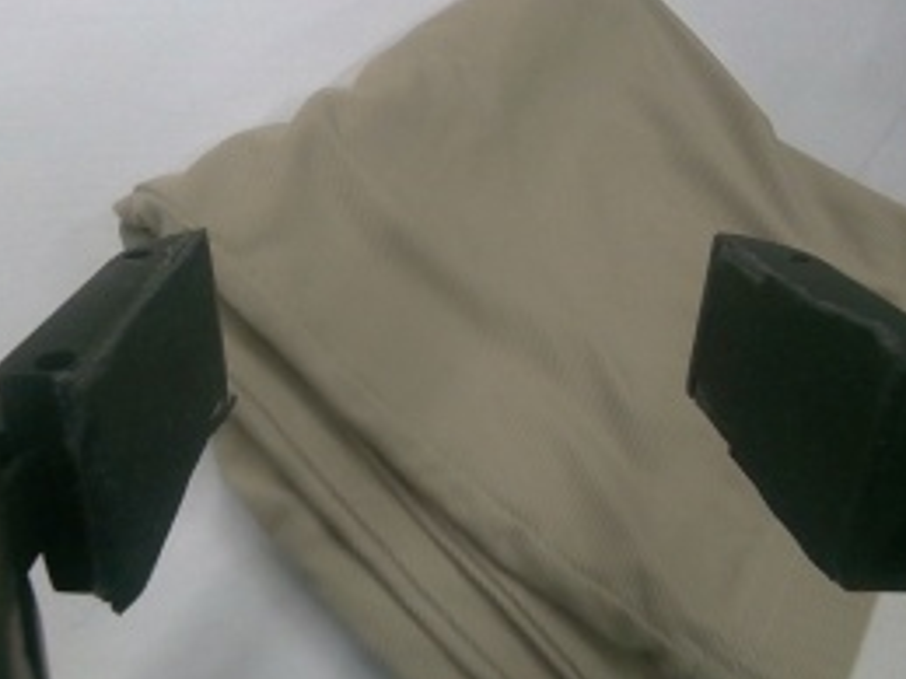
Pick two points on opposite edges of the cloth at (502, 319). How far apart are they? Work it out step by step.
Physical size: about 16.7 cm
Edges: (263, 130), (870, 609)
Size in the image = sqrt((870 - 263)^2 + (609 - 130)^2) = 773 px
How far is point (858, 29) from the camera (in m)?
0.28
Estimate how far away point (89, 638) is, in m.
0.16
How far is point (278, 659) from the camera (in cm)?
16.2
